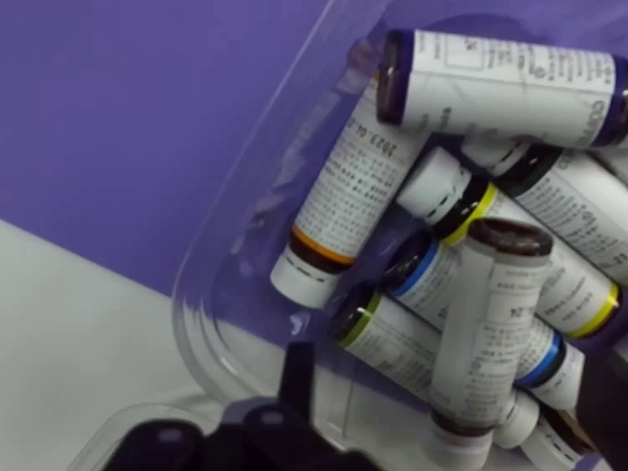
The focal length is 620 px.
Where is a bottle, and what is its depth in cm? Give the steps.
Location: (475, 87)
Edge pixels: (531, 139), (543, 46)
Apparent span = sqrt((543 - 531)^2 + (139 - 46)^2) = 94 px
Physical span ≈ 2.2 cm
Distance = focal length * physical span / apparent span = 620 * 2.2 / 94 = 14.5 cm
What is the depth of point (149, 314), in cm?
23.0
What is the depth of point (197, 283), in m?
0.223
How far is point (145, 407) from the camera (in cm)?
24.3
